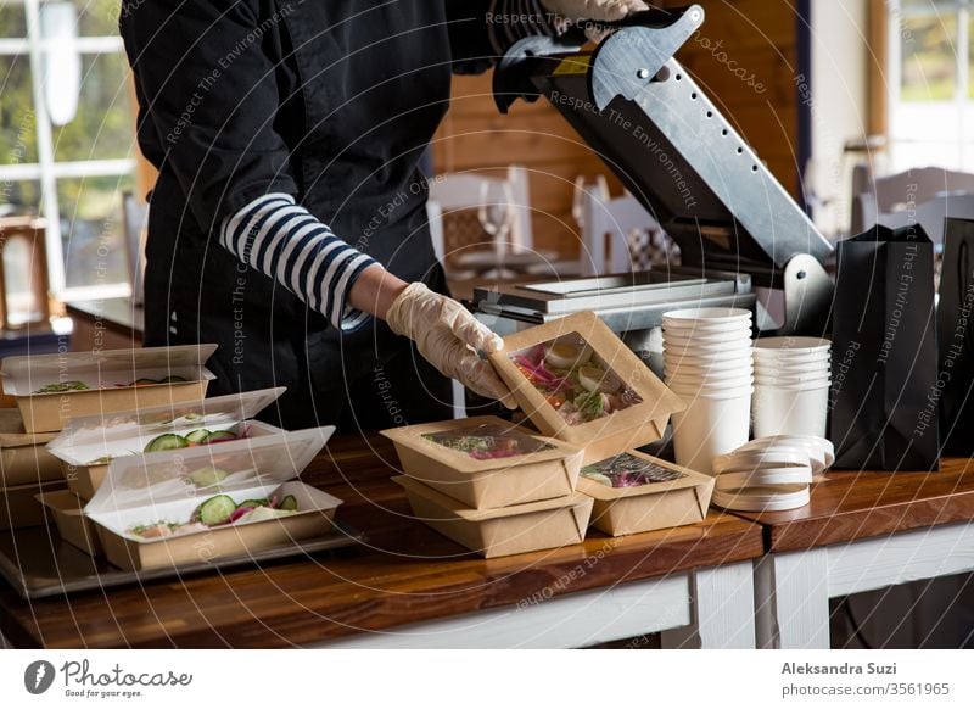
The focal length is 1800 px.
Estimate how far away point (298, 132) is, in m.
2.141
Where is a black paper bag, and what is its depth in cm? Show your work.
Location: (884, 352)
Edges: (884, 469), (886, 228)
Span in the image = sqrt((886 - 884)^2 + (469 - 228)^2) = 241 px
Real span ≈ 25.4 cm
Distance from the camera = focal length * real span / span in the image = 1800 * 25.4 / 241 = 189.7 cm
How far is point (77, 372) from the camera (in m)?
1.951
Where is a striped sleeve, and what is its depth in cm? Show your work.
Location: (298, 255)
Edges: (239, 211), (368, 314)
Span in the image = sqrt((368 - 239)^2 + (314 - 211)^2) = 165 px
Real span ≈ 17.9 cm
Distance from the camera = focal length * real span / span in the image = 1800 * 17.9 / 165 = 195.3 cm
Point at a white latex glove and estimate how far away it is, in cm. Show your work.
Location: (449, 339)
Edges: (399, 294), (516, 405)
Span in the image = sqrt((516 - 399)^2 + (405 - 294)^2) = 161 px
Real span ≈ 16.5 cm
Distance from the camera = focal length * real span / span in the image = 1800 * 16.5 / 161 = 184.5 cm
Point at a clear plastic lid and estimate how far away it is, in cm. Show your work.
Location: (207, 470)
Edges: (85, 507), (334, 431)
Span in the image = sqrt((334 - 85)^2 + (507 - 431)^2) = 260 px
Real span ≈ 24.8 cm
Distance from the camera = focal length * real span / span in the image = 1800 * 24.8 / 260 = 171.7 cm
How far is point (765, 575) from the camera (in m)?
1.727
